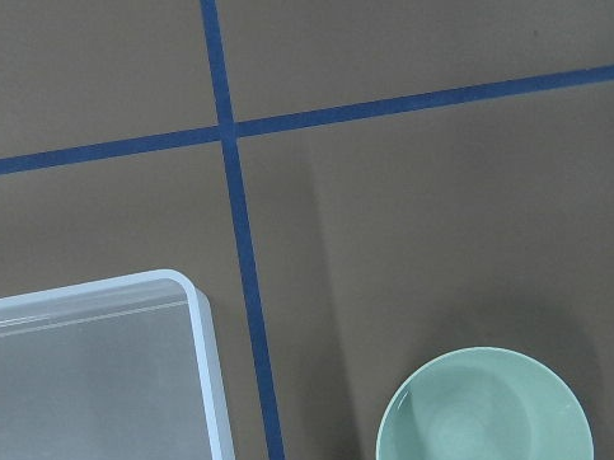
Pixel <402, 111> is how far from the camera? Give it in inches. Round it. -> 15 inches
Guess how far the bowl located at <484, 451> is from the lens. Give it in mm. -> 363 millimetres
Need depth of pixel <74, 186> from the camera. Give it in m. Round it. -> 0.37 metres
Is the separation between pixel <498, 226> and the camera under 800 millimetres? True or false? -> True
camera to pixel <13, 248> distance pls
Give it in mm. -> 365 millimetres
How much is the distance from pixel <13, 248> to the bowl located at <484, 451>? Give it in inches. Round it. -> 13 inches
